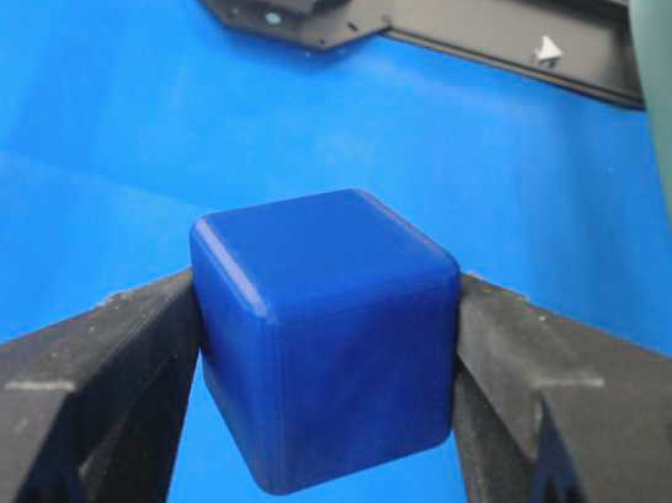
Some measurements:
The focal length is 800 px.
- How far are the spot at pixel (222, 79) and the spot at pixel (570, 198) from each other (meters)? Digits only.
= 0.293
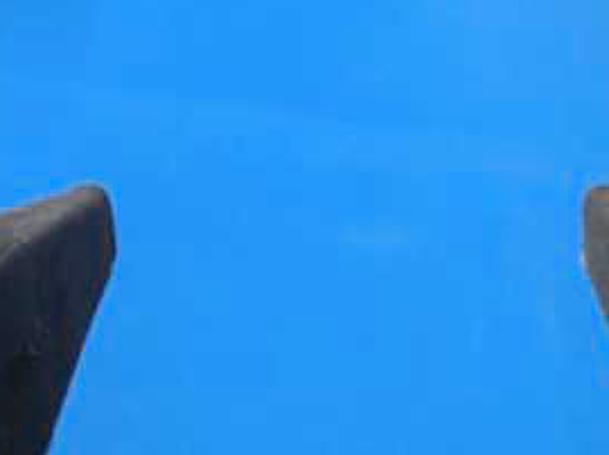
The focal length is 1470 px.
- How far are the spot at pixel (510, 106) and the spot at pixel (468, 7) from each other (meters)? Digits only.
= 0.065
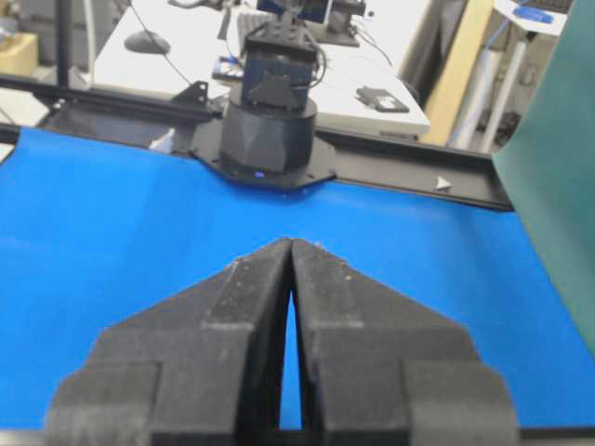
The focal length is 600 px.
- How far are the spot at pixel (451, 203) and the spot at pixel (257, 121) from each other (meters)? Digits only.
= 0.281
